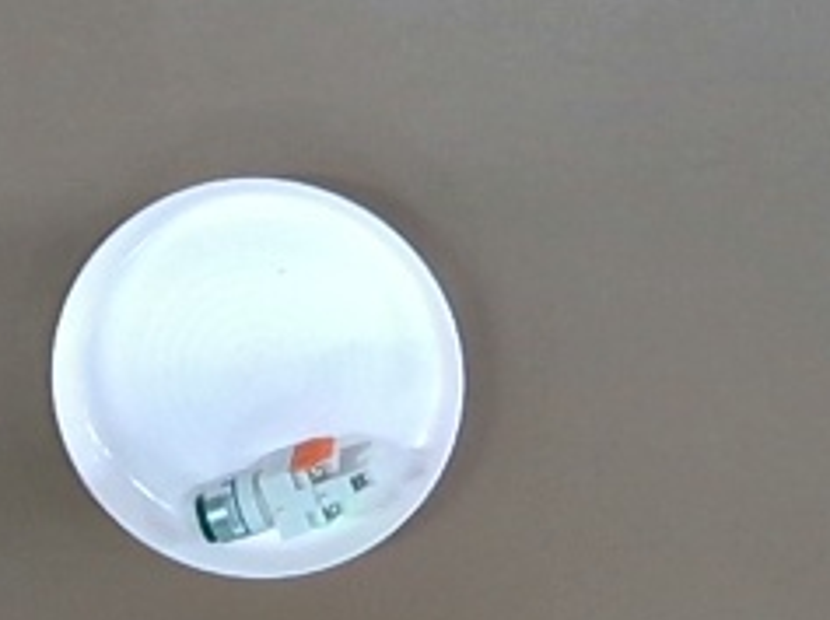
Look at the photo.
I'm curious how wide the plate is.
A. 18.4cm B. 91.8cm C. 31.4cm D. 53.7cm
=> A
